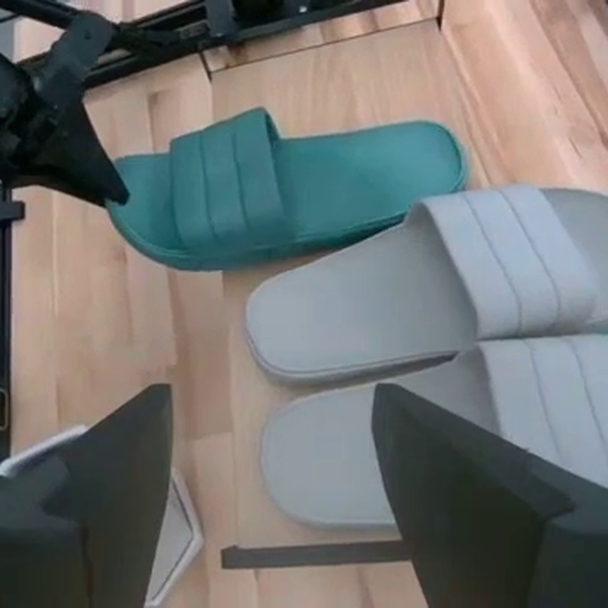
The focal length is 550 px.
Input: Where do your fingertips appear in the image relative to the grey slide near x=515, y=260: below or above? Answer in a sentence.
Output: In the image, the fingertips are below the grey slide near x=515, y=260.
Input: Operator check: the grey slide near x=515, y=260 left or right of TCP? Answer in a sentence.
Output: With respect to the fingers, the grey slide near x=515, y=260 is located on the right.
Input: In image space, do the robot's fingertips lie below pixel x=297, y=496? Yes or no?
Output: No.
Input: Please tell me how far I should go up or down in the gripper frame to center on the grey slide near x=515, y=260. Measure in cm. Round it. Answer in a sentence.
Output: The up/down move of the end effector in its own frame that lines it up with the grey slide near x=515, y=260 is 3 centimeters down.
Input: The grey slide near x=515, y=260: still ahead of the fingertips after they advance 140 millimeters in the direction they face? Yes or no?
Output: Yes
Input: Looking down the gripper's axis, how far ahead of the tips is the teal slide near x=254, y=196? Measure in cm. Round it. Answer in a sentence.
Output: The along-axis distance from the fingertips to the teal slide near x=254, y=196 works out to 27 centimeters.
